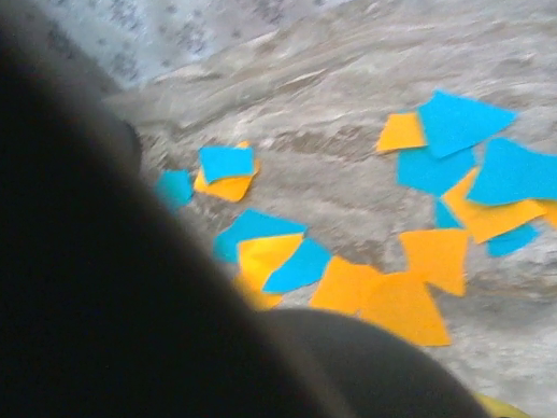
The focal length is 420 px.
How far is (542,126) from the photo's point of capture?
32.8 centimetres

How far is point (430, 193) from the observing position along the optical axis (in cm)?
34.0

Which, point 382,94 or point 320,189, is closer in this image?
point 320,189

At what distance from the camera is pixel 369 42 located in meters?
0.463

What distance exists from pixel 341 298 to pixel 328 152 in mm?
150

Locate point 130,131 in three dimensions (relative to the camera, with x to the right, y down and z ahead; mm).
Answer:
(-196, -102, 562)

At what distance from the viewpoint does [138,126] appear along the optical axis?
22.82 inches

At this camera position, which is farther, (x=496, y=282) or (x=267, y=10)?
(x=267, y=10)

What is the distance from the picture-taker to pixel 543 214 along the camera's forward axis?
292 millimetres

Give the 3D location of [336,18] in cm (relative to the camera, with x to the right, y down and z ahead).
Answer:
(7.0, -23.0, 50.9)

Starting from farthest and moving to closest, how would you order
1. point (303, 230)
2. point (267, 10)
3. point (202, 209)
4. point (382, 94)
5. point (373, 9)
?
1. point (267, 10)
2. point (373, 9)
3. point (202, 209)
4. point (382, 94)
5. point (303, 230)

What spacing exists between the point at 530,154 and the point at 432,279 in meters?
0.125

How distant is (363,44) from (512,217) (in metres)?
0.262

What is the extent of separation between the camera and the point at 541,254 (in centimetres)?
28.2

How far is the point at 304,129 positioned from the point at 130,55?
31.2 cm

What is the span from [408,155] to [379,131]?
43 mm

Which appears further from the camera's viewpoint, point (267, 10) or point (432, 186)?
point (267, 10)

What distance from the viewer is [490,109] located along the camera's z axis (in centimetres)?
35.4

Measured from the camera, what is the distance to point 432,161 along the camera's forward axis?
1.162ft

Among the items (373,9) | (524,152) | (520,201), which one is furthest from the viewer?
(373,9)

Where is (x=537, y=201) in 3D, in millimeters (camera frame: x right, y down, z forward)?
(187, -5, 298)

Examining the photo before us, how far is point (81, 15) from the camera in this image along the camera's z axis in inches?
21.48

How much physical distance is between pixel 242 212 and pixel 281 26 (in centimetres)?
27.8
